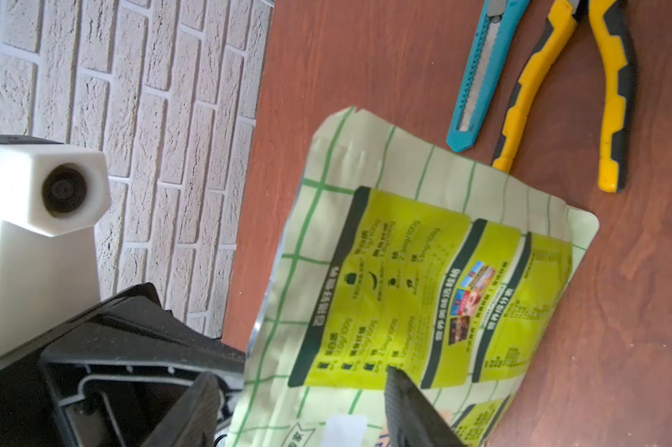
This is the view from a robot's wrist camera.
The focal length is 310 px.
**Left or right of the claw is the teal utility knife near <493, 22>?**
right

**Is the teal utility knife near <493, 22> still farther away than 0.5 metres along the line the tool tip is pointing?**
no

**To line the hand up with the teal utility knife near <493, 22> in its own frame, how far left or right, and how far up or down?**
0.155 metres to the right, then 0.110 metres up

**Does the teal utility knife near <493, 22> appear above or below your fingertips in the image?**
above

